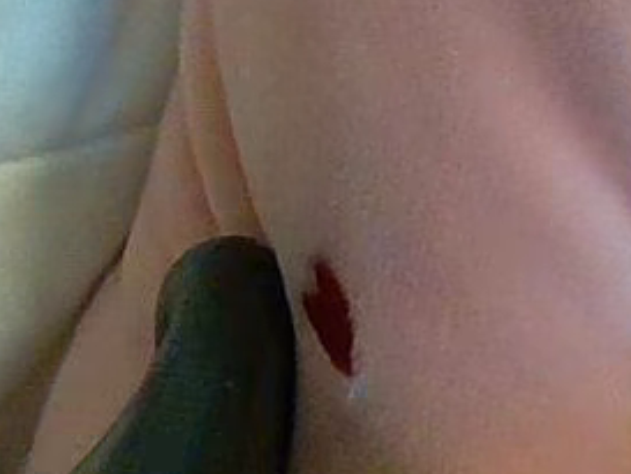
### Depth reading at the spot at <119, 3>? In centimeters, please. Leave out the unit.
13.0

### How far is the spot at <220, 114> from me, looking through this camera? In centimeters, please. Leave out the unit.
11.1

### Say the depth of the spot at <551, 357>. In centimeters, please. Leave out the unit.
7.6

### Please give distance of the spot at <119, 3> from the spot at <578, 70>. In centimeters, please. Leave out the unit.
7.5

### Give the depth of the spot at <190, 223> relative to the camera. In centimeters, please. Leave out the unit.
12.2

### How far does the spot at <213, 396> lie from the point of view of this shot? In centimeters, please. Leave out the unit.
7.3

### From this vantage point, how far off is the spot at <5, 403>? In centimeters, please. Leave out the unit.
14.0

